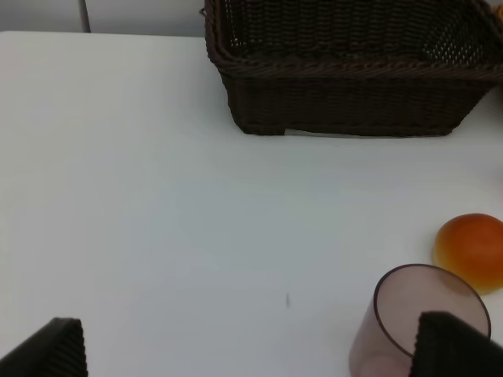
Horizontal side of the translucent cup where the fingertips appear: left
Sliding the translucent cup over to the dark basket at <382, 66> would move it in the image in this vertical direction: up.
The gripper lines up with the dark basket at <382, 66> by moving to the right.
